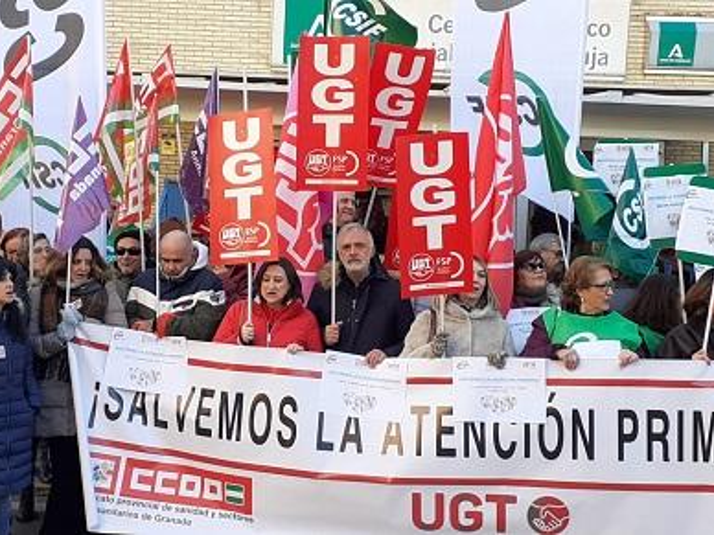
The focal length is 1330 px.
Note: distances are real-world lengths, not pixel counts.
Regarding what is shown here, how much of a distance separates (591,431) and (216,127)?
7.69ft

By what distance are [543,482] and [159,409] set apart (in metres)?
1.94

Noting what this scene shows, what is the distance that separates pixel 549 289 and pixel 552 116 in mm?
1635

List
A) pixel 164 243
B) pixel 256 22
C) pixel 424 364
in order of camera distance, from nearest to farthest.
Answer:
pixel 424 364 → pixel 164 243 → pixel 256 22

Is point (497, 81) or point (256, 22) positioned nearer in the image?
point (497, 81)

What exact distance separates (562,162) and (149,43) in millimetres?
8241

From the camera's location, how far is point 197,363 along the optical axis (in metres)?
6.63

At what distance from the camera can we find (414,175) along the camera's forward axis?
632cm

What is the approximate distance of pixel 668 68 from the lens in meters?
16.0

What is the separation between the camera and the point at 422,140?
6329 millimetres

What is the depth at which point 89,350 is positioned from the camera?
680cm

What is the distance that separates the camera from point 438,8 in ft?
51.1

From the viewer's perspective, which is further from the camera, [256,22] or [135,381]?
[256,22]

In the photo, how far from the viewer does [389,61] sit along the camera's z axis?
7778mm

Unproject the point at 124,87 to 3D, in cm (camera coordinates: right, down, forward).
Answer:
(-147, -114, 831)

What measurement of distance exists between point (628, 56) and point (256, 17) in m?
4.44

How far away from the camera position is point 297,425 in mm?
6455

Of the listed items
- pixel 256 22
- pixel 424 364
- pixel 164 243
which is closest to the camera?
pixel 424 364

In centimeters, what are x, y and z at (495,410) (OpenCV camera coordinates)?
(65, 67, 626)

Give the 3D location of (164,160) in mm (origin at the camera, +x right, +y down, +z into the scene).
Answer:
(-2118, -1176, 14527)

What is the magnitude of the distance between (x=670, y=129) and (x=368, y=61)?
9.49m

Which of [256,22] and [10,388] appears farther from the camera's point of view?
[256,22]

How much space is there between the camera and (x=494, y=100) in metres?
7.01
